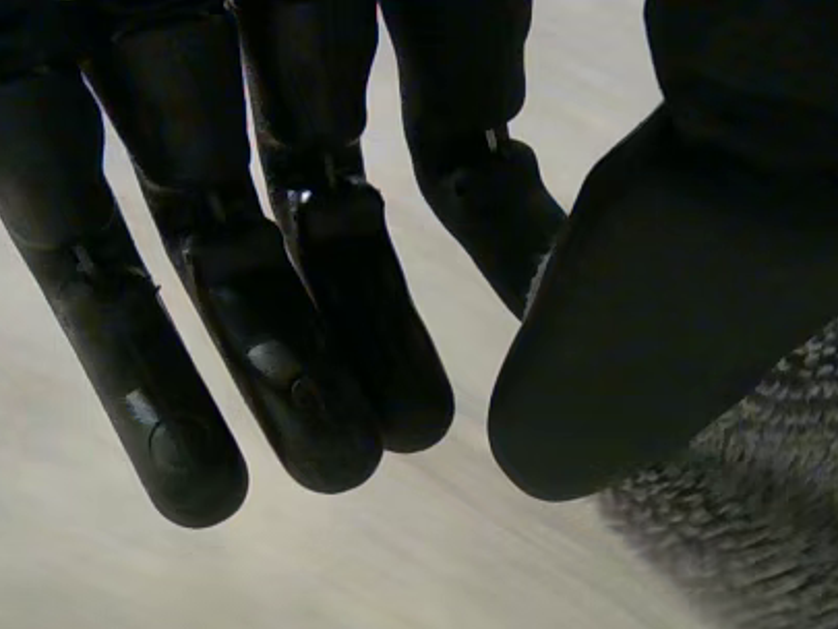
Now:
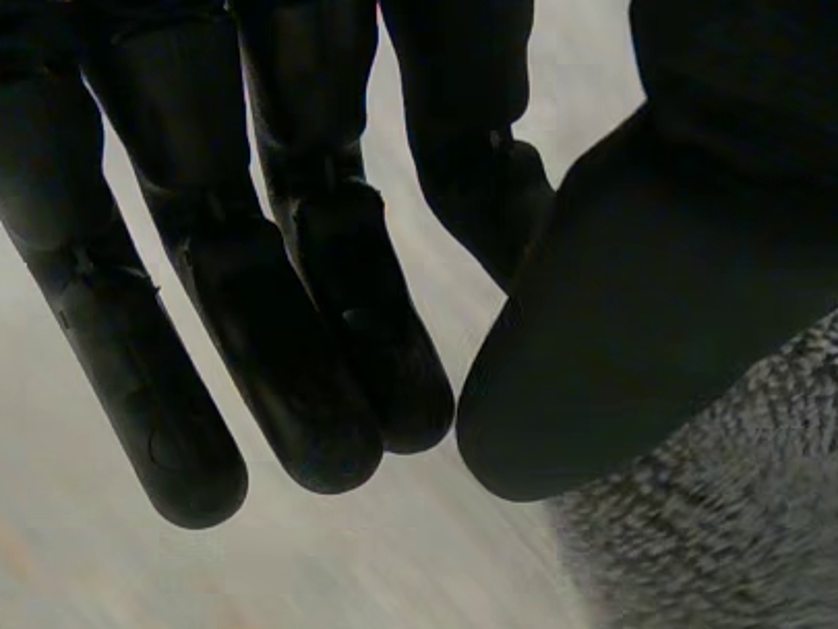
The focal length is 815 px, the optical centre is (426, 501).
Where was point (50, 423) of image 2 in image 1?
out of view
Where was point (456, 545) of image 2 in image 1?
out of view
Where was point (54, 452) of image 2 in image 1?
out of view
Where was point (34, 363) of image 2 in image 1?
out of view
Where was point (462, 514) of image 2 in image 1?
out of view
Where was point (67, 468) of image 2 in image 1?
out of view
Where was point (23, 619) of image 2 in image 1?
out of view
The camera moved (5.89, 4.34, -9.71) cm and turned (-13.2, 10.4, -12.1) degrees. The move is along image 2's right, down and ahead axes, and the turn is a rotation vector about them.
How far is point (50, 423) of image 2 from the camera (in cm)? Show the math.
Same point in image 1: out of view, so can't triangulate
Depth by eye ≈ 71.7 cm
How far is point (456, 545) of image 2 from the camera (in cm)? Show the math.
Same point in image 1: out of view, so can't triangulate
Depth by eye ≈ 72.2 cm
